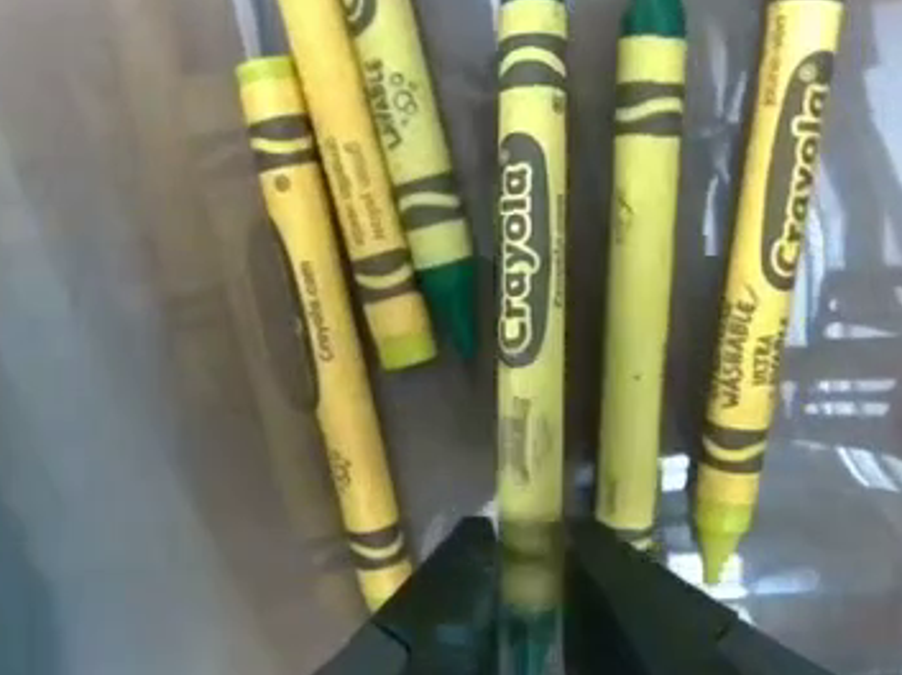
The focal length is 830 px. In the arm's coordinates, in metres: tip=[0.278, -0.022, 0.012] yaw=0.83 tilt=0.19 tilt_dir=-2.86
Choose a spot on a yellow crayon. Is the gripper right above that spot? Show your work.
Yellow crayon: at (525, 333)
Where the gripper would land: (543, 507)
Offset right in the image ~ -0.002 m
Offset up in the image ~ 0.030 m
Image right, in the arm's axes = (cos(yaw), sin(yaw)) = (cos(0.83), sin(0.83)) = (0.675, 0.738)
Image up, in the arm's axes = (-sin(yaw), cos(yaw)) = (-0.738, 0.675)
Move = offset right * image right + offset up * image up = -0.002 * (0.675, 0.738) + 0.030 * (-0.738, 0.675) = (-0.023, 0.019) m
Target = tip + move = (0.278, -0.022) + (-0.023, 0.019) = (0.255, -0.003) m
Length of the move = sqrt((-0.023)**2 + 0.019**2) = 0.030 m
Lined up (within 0.02 m)? 0.030 >= 0.02, so no
